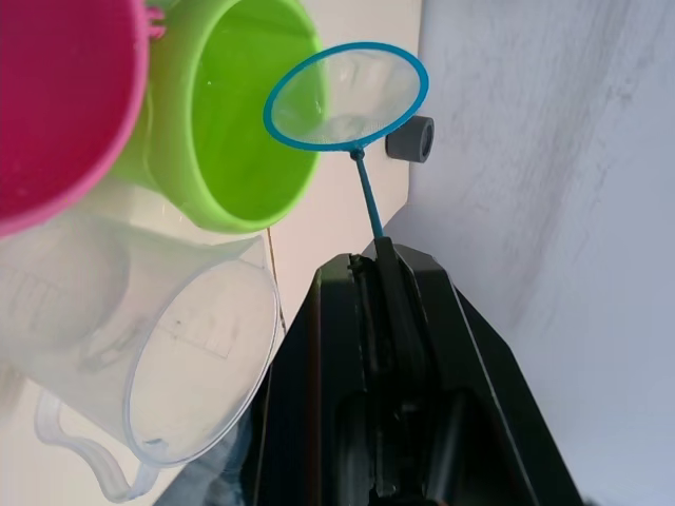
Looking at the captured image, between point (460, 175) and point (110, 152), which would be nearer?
point (110, 152)

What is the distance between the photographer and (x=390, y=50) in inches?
7.34

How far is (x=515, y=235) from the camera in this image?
70.0 centimetres

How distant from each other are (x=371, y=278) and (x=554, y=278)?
2.399 feet

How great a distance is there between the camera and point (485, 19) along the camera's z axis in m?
0.533

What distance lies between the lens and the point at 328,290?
0.071m

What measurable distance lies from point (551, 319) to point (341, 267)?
2.592ft

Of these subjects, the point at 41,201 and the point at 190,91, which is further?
the point at 190,91

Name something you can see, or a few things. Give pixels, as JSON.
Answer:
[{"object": "net", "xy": [347, 97]}, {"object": "clear cup", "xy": [159, 359]}]

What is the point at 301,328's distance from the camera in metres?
0.066

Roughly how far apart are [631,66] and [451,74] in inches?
8.56

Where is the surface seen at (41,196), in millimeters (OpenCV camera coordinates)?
(-78, -14, 107)

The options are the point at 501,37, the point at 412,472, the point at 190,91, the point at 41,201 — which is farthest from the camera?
the point at 501,37

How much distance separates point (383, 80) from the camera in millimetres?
183

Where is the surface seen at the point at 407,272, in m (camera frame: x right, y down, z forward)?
(0.013, 0.004, 0.074)

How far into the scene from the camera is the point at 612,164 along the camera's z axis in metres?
0.562

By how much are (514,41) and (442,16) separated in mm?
101

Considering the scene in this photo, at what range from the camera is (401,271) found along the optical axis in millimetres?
76
